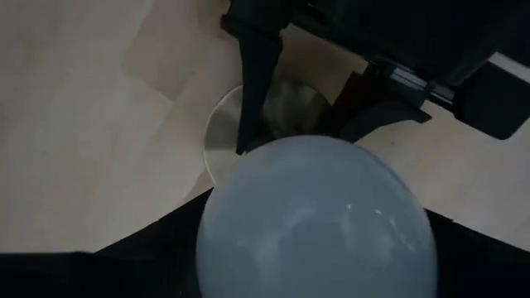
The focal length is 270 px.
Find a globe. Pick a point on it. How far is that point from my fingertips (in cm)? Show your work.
Where the fingertips would meet: at (293, 195), depth ≈ 10.9 cm
Globe: at (313, 219), depth ≈ 6.1 cm
Ahead = object depth - fingertip depth = 6.1 - 10.9 = -4.8 cm
Right of the fingertips ≈ 0.0 cm
Down from the fingertips ≈ -0.3 cm
Distance = √(ahead² + right² + down²) = √((-4.8)² + 0.0² + (-0.3)²) = 4.8 cm
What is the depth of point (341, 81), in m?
0.205
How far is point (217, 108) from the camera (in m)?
0.199
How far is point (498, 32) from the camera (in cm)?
6.3
